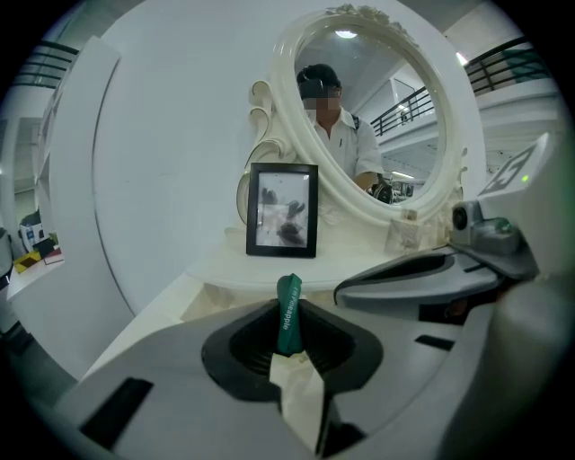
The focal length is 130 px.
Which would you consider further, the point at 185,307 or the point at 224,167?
the point at 224,167

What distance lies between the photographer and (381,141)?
3110 mm

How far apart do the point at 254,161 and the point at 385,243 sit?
31.0 cm

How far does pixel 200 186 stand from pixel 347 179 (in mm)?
326

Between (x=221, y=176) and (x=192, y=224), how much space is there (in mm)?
153

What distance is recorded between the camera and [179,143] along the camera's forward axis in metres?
0.262

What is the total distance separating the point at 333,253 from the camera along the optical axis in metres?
0.245

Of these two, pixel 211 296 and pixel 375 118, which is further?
pixel 375 118

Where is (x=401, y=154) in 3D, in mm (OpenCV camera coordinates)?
(3036, -2058, 2697)

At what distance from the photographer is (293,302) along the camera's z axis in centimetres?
10.1

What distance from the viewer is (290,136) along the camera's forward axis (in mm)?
218

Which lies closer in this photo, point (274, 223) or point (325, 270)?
point (325, 270)

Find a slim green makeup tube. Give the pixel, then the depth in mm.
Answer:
(288, 313), 97 mm

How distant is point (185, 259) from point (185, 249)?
31 millimetres

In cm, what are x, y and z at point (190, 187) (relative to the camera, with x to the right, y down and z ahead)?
(-24.2, -11.0, 29.1)

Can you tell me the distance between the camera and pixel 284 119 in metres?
0.209

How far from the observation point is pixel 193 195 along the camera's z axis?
11.62 inches

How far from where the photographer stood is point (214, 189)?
281 mm
